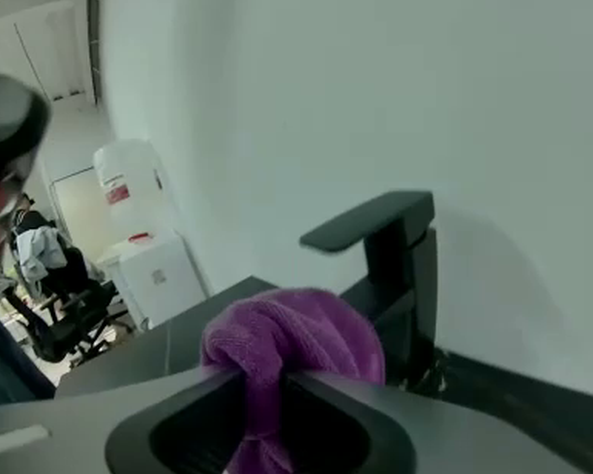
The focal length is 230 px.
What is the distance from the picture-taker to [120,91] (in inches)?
44.90

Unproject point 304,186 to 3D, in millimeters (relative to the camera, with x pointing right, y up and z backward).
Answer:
(11, 68, -313)

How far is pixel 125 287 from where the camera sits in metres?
1.405

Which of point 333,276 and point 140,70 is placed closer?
point 333,276

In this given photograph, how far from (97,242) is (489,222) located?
3.843 meters

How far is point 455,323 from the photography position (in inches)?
8.47

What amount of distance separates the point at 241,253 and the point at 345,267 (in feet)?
1.077

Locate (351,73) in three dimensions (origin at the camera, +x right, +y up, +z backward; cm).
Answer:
(5.5, 15.6, -19.7)

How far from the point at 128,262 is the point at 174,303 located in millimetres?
305

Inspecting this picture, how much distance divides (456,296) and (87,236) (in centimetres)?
386.3

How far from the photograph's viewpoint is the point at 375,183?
233mm

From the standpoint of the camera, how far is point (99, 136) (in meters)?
2.565

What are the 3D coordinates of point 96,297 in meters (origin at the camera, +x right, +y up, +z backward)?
(-1.780, -0.526, -1.606)

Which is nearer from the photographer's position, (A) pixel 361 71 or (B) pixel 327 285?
(A) pixel 361 71

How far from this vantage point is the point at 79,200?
2.461 meters

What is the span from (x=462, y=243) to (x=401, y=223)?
77mm

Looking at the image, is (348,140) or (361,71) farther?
(348,140)

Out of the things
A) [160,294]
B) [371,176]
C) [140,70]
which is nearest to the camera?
[371,176]

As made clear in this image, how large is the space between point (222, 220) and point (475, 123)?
54.3 cm

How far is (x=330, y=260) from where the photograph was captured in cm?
33.2

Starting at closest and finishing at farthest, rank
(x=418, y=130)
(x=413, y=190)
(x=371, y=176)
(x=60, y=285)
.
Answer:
(x=418, y=130) → (x=413, y=190) → (x=371, y=176) → (x=60, y=285)

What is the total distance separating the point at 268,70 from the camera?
0.267 m

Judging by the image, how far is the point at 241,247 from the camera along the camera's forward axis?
55.2 centimetres
